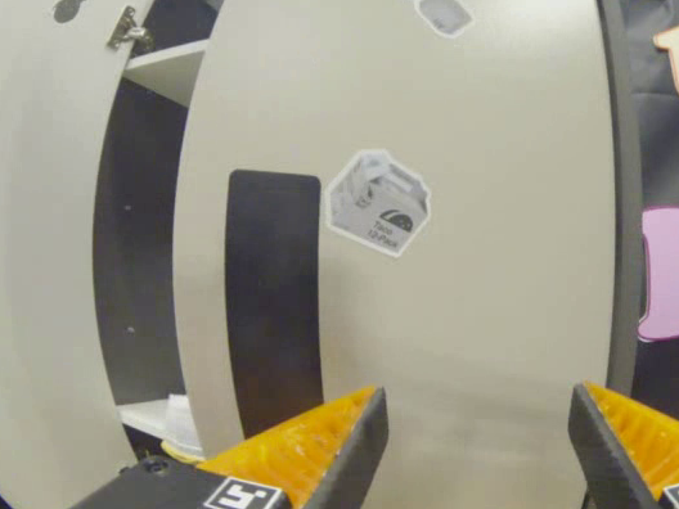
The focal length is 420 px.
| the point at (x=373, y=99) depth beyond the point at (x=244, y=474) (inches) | 5.5 |
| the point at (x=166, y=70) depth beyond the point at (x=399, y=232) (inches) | 6.5 |
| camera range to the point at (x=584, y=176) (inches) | 8.7 |
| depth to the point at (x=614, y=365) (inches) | 8.7 |
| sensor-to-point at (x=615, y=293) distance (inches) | 8.7 |
